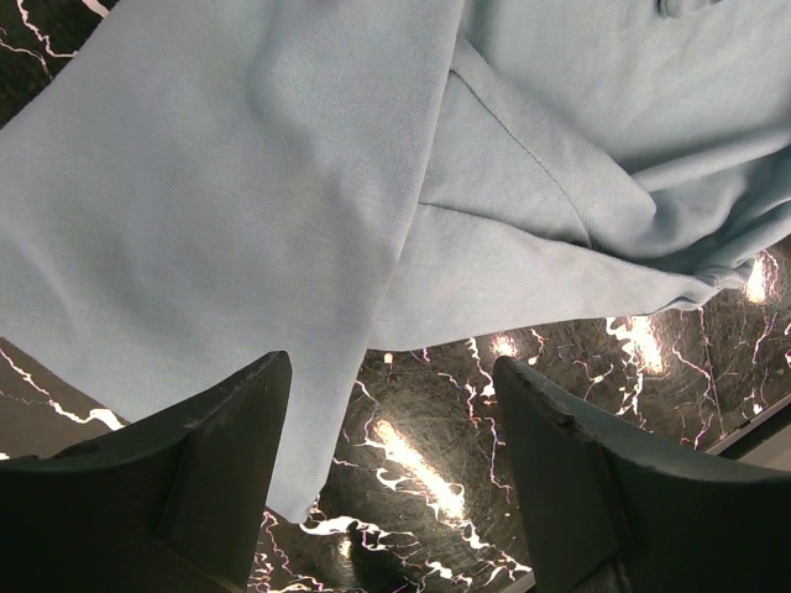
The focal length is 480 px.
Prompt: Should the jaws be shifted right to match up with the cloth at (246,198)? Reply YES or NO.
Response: NO

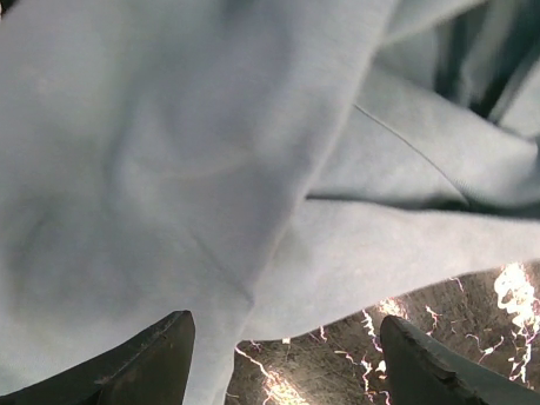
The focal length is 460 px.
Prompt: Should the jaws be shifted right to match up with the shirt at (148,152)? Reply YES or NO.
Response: NO

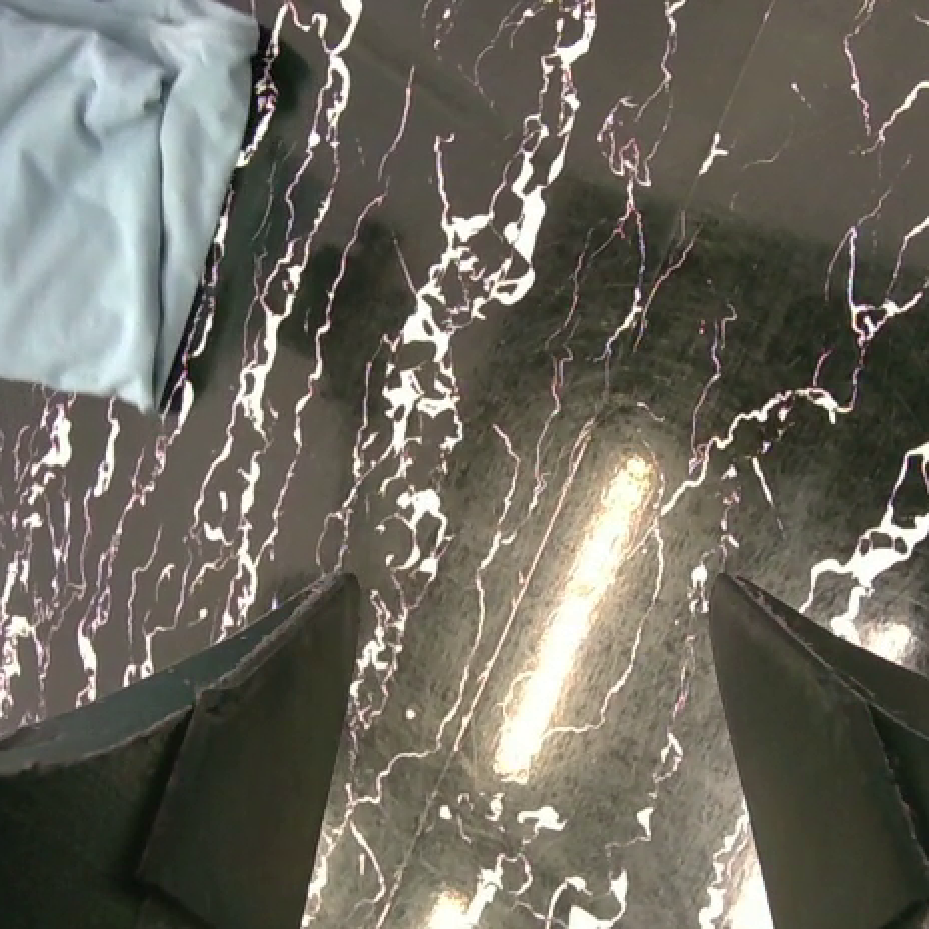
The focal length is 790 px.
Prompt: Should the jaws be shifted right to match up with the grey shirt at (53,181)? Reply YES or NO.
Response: NO

